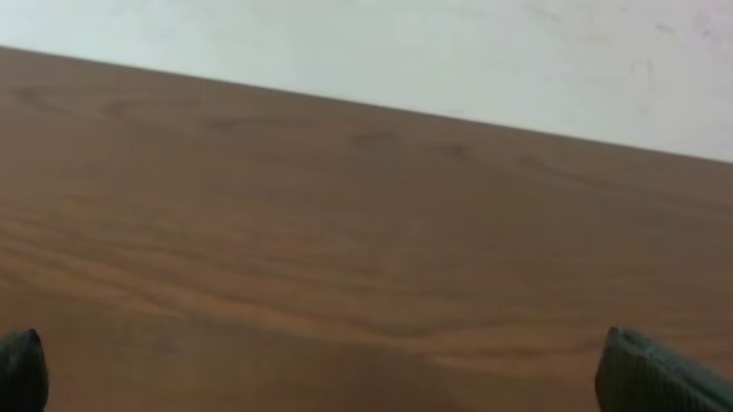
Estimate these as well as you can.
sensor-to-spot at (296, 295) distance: 352 mm
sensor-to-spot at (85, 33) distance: 574 mm
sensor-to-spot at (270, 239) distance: 391 mm
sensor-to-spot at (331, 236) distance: 407 mm
